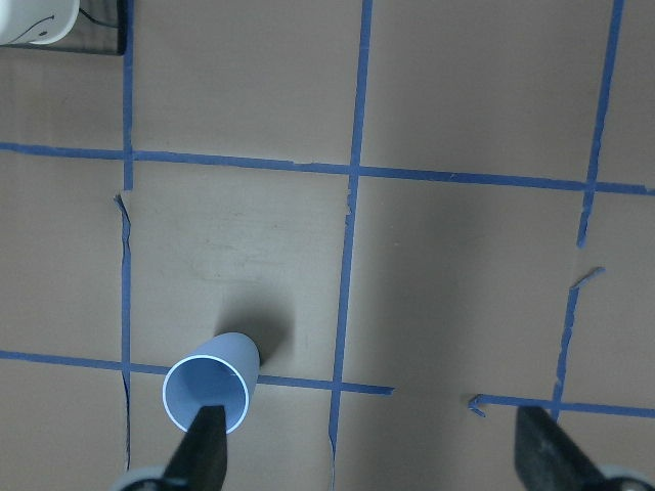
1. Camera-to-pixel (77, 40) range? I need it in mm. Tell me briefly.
Looks like 477 millimeters.
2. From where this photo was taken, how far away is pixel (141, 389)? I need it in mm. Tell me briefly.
That's 543 millimeters.
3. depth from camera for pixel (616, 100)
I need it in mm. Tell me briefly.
It's roughly 469 millimeters from the lens.
